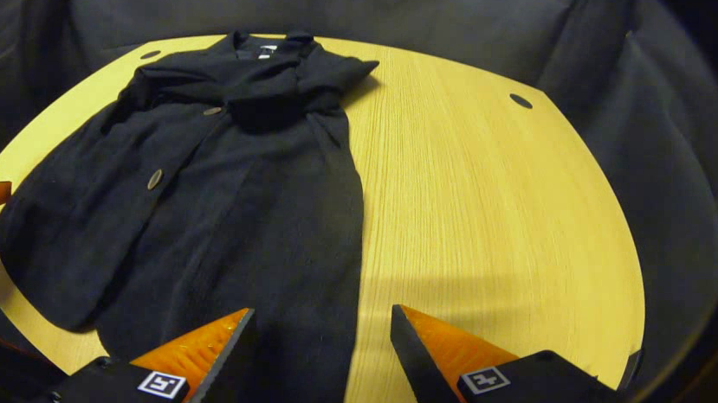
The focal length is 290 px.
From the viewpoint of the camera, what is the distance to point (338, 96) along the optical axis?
0.33 metres

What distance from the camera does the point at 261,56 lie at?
1.481 ft

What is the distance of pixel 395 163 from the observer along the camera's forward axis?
0.30 m

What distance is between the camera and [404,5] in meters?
0.55

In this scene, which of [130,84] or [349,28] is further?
[349,28]

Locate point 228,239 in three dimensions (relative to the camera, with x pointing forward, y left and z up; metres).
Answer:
(0.195, 0.096, -0.031)

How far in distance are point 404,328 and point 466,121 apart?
1.209ft

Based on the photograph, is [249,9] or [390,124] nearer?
[390,124]

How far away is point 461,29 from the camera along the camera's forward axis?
22.69 inches

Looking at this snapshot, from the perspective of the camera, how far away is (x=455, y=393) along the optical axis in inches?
2.66

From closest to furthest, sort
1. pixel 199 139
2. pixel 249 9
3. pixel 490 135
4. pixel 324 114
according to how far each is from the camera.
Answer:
pixel 199 139
pixel 324 114
pixel 490 135
pixel 249 9

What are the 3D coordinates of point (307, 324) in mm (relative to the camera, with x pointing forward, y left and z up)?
(172, 32, -93)

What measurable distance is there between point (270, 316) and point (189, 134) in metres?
0.22

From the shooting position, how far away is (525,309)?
20.6 centimetres

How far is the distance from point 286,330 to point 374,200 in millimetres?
148

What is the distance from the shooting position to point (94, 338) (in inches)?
4.54

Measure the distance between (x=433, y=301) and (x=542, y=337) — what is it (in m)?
0.12

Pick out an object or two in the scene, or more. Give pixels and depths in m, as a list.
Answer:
- wooden table [507,224]: 0.268 m
